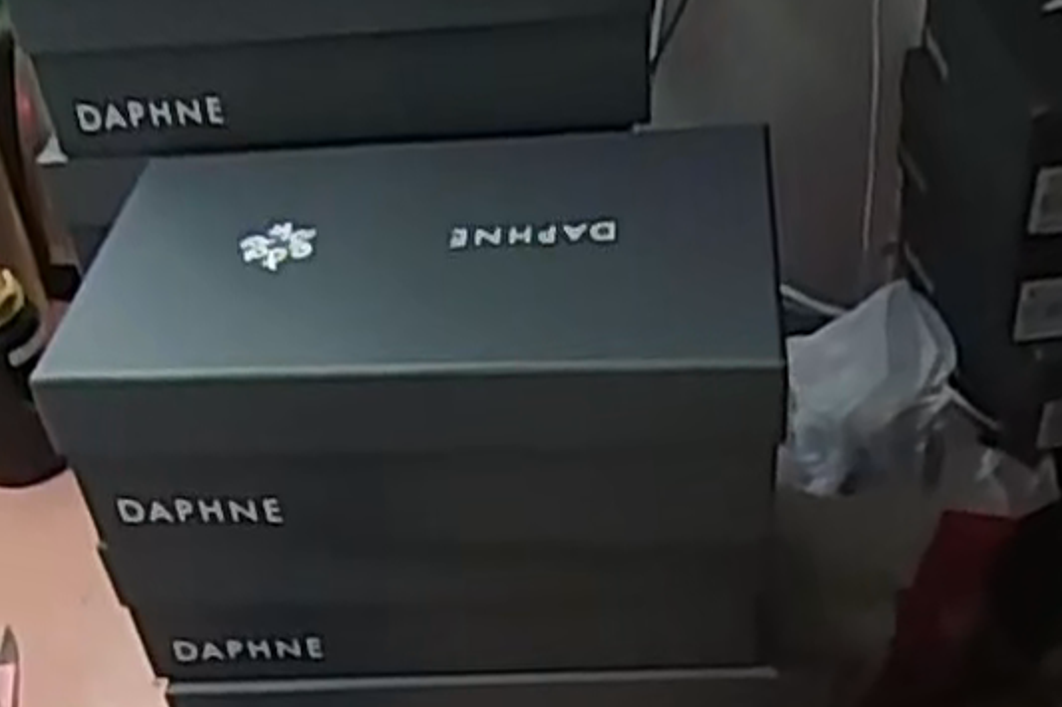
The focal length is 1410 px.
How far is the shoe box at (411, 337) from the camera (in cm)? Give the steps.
Edges: (38, 366), (784, 366)
Real size ≈ 33.6 cm
Apparent size = 784 - 38 = 746 px
Distance from the camera = focal length · real size / apparent size = 1410 · 33.6 / 746 = 63.5 cm
